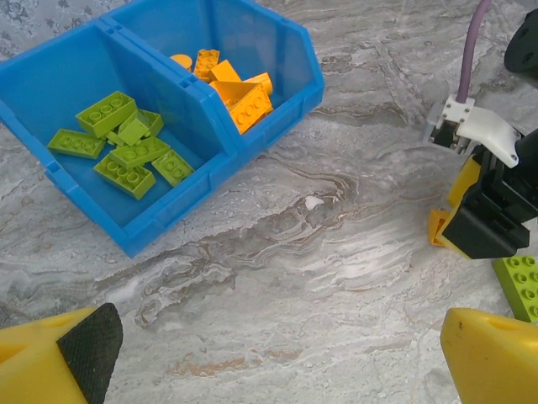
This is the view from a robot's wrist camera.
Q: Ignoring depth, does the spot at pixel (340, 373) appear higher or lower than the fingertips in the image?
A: lower
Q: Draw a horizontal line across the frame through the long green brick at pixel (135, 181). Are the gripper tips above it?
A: no
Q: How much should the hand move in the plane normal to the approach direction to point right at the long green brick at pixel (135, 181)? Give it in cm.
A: 16.2 centimeters to the left, 6.9 centimeters down
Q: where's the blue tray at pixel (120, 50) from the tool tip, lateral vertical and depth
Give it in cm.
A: 18.2 centimeters to the left, 6.7 centimeters up, 34.6 centimeters forward
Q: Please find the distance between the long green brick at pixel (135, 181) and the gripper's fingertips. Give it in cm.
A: about 32.9 centimeters
